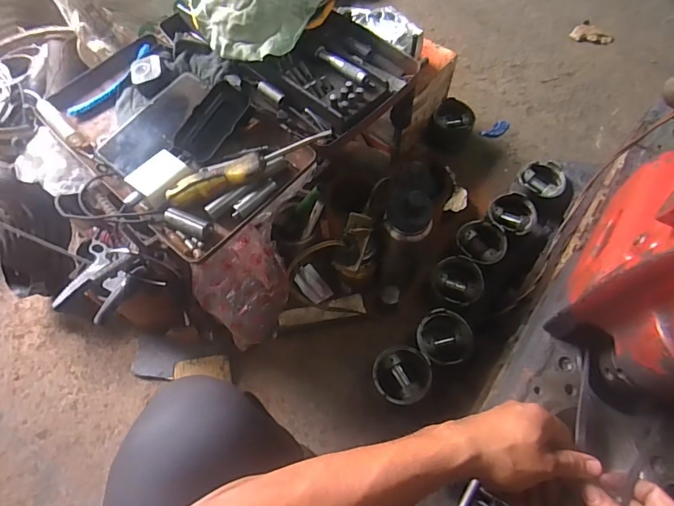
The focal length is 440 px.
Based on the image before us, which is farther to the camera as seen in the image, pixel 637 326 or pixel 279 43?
pixel 279 43

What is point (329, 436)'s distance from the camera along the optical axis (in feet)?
2.421

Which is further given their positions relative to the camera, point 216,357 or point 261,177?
point 216,357

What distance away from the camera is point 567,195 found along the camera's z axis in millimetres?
880

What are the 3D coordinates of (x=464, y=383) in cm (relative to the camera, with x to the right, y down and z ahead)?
(20.1, 20.4, 67.7)

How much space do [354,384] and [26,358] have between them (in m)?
0.598

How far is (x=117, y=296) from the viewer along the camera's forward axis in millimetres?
686

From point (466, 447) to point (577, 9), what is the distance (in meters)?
1.393

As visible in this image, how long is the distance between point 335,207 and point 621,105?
2.857 ft

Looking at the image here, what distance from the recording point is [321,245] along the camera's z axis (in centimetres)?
65.7

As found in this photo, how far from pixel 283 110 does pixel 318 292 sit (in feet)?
1.220

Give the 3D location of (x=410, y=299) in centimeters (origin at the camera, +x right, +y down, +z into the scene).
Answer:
(14.0, 8.7, 81.6)

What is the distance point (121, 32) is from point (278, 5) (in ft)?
0.880

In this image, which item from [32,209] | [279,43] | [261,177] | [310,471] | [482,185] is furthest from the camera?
[482,185]

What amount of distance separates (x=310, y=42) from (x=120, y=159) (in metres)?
0.332

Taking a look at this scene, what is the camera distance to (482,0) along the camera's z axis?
1289 mm

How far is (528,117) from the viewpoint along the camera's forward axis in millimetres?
1073

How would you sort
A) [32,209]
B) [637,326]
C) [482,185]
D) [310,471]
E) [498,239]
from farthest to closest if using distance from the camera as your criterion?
1. [482,185]
2. [498,239]
3. [32,209]
4. [637,326]
5. [310,471]

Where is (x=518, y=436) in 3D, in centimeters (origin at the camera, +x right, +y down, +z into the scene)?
(15.0, 15.0, 35.5)

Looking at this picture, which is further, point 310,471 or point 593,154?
point 593,154

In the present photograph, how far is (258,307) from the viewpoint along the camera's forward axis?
748 millimetres

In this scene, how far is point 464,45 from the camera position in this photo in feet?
3.935

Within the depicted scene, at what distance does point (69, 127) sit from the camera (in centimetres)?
59.2
